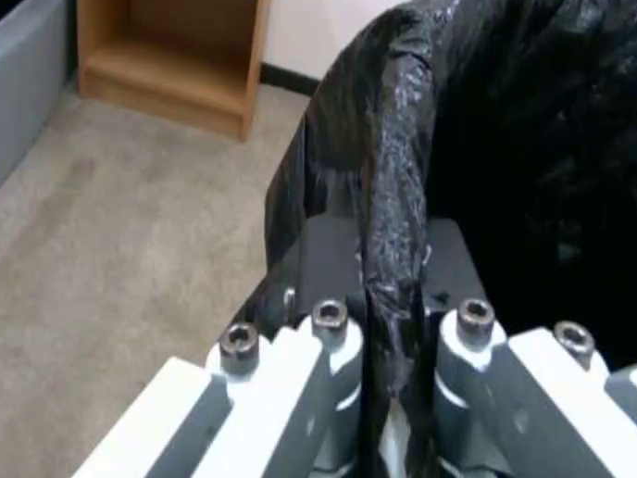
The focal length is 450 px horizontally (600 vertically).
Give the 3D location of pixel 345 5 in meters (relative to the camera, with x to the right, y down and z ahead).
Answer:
(0.081, -0.515, 1.299)

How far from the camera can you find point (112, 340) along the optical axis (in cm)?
67.0

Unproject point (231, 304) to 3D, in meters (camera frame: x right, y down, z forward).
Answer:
(-0.147, 0.082, 0.774)

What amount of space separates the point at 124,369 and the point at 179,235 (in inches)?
9.90

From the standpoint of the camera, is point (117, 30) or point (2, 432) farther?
point (117, 30)

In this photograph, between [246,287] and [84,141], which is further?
[84,141]

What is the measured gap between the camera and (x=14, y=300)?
67.2 centimetres

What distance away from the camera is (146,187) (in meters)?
0.918

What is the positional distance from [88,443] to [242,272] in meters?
0.330

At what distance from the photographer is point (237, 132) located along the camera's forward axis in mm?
1128

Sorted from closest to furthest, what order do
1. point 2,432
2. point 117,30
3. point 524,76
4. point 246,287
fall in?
point 524,76, point 2,432, point 246,287, point 117,30

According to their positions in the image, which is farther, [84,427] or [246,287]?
[246,287]

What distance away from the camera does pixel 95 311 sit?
27.41 inches

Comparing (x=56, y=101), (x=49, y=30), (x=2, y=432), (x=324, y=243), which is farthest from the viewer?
(x=56, y=101)

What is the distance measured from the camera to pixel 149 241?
2.699 ft

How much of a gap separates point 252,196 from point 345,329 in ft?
2.992

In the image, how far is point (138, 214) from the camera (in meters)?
0.863

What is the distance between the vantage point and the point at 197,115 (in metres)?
1.108

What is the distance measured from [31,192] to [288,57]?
0.775 meters

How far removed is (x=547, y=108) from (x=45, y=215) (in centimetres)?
83.7

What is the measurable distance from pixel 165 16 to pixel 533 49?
1.303 m

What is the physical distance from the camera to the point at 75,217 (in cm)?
81.3

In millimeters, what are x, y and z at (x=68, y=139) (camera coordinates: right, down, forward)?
(-525, -158, 953)
